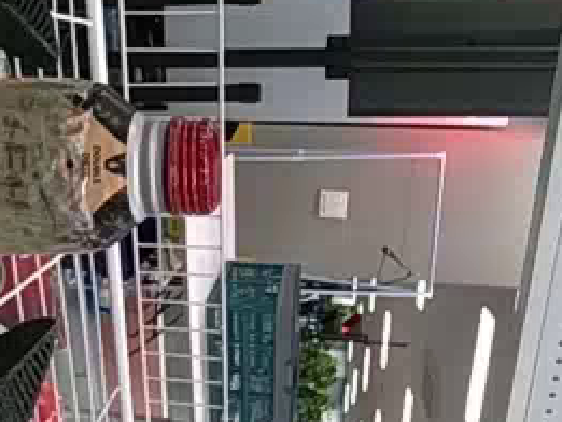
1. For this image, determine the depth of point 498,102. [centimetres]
Around 126.3cm
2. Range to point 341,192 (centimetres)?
Around 204.5cm
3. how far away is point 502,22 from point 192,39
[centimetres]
Around 125.9cm
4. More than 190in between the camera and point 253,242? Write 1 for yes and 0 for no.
0
